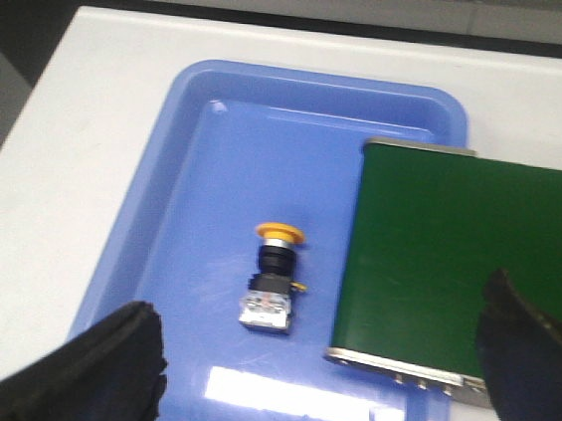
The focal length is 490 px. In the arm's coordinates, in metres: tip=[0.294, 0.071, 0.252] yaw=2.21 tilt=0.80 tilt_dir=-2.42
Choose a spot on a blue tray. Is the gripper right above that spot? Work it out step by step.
Blue tray: pixel (255, 144)
Where the gripper would land: (333, 419)
Offset right in the image: about -0.071 m
Offset up in the image: about 0.223 m
Image right, in the arm's axes = (cos(yaw), sin(yaw)) = (cos(2.21), sin(2.21)) = (-0.597, 0.803)
Image up, in the arm's axes = (-sin(yaw), cos(yaw)) = (-0.803, -0.597)
Move = offset right * image right + offset up * image up = -0.071 * (-0.597, 0.803) + 0.223 * (-0.803, -0.597) = (-0.137, -0.190) m
New position = tip + move = (0.294, 0.071) + (-0.137, -0.190) = (0.157, -0.119) m
Length of the move = sqrt((-0.137)^2 + (-0.190)^2) = 0.234 m
Lined up (within 0.02 m)? 0.234 >= 0.02, so no
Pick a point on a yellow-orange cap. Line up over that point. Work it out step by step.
Yellow-orange cap: pixel (281, 231)
Where the gripper would land: (333, 419)
Offset right in the image: about -0.039 m
Offset up in the image: about 0.127 m
Image right, in the arm's axes = (cos(yaw), sin(yaw)) = (cos(2.21), sin(2.21)) = (-0.597, 0.803)
Image up, in the arm's axes = (-sin(yaw), cos(yaw)) = (-0.803, -0.597)
Move = offset right * image right + offset up * image up = -0.039 * (-0.597, 0.803) + 0.127 * (-0.803, -0.597) = (-0.079, -0.107) m
New position = tip + move = (0.294, 0.071) + (-0.079, -0.107) = (0.215, -0.036) m
Length of the move = sqrt((-0.079)^2 + (-0.107)^2) = 0.133 m
Lined up already (within 0.02 m)? 0.133 >= 0.02, so no
